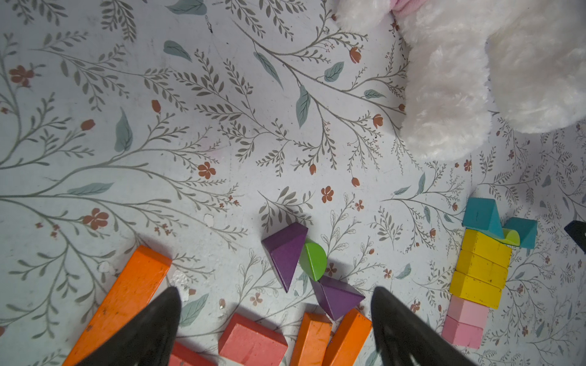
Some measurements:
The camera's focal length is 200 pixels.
how far is the surface at (85,219) from the surface at (469,335) in real life
Round it. Tell me briefly.
Measured in 3D, the distance from the surface at (469,335) to the surface at (85,219) is 18 inches.

how far is the surface at (454,24) from the surface at (474,43) in real life
Round it. Tell me briefly.
Measured in 3D, the distance from the surface at (474,43) to the surface at (454,24) is 1 inch.

how far is the surface at (412,89) from the surface at (399,313) in real life
Round it. Tell me briefly.
Measured in 3D, the distance from the surface at (399,313) to the surface at (412,89) is 8 inches.

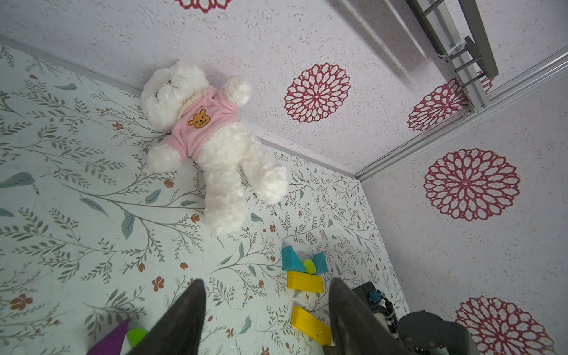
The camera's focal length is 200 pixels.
how far is the surface at (332,223) from the surface at (248,194) in real life
Round it. Tell me briefly.
Measured in 3D, the distance from the surface at (248,194) to the surface at (332,223) is 11 inches.

how far is the surface at (343,135) from the surface at (135,145) in real life
Round it. Tell me briefly.
Measured in 3D, the distance from the surface at (135,145) to the surface at (343,135) is 22 inches.

how far is the surface at (484,58) from the surface at (162,140) in real life
Round it. Tell me briefly.
Measured in 3D, the distance from the surface at (162,140) to the surface at (484,58) is 22 inches.

